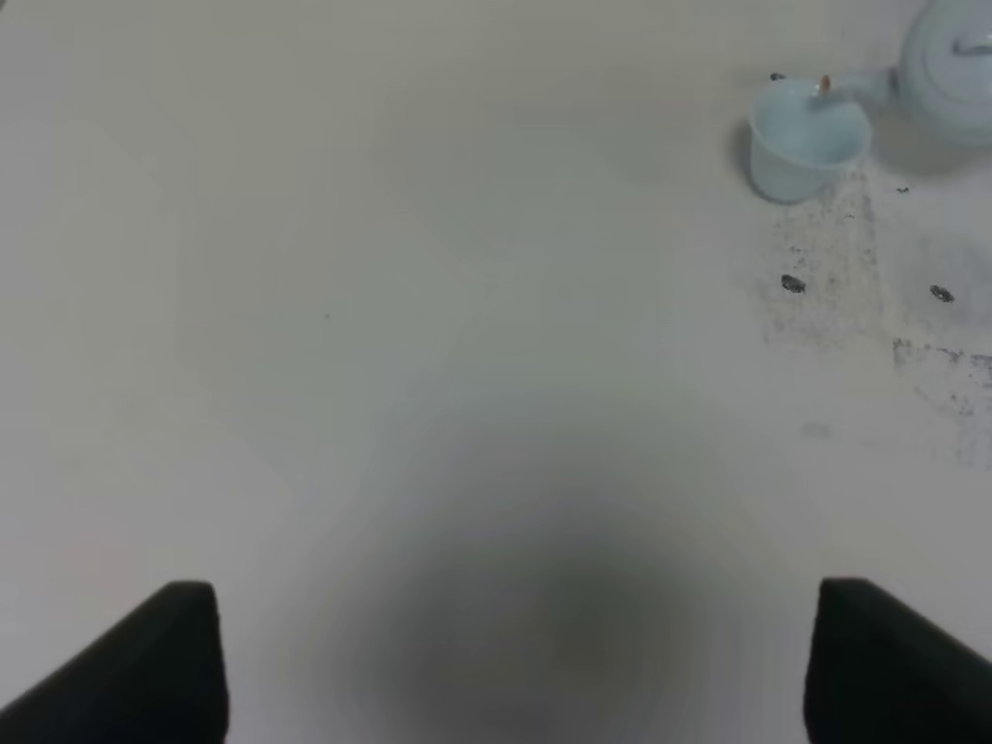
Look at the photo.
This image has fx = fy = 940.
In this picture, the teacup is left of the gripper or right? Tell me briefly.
Right, I think.

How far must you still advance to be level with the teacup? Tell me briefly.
I'd say 38.4 cm.

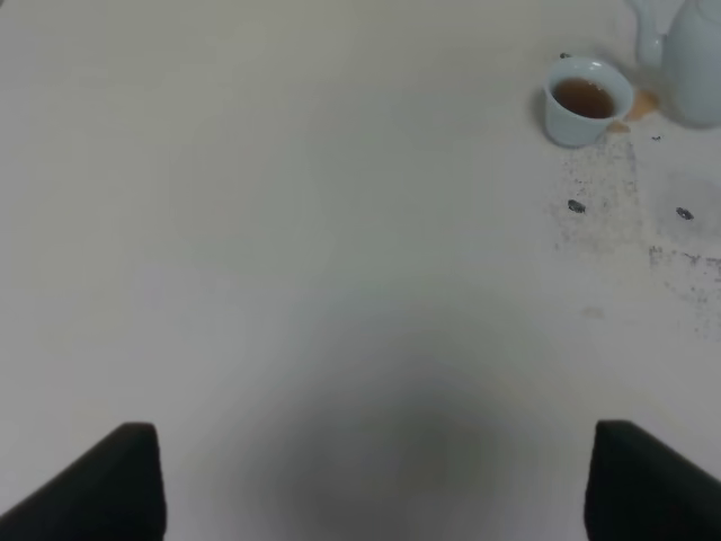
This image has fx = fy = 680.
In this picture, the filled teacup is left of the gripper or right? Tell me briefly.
Right, I think.

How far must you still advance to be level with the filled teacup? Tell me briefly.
I'd say 37.8 cm.

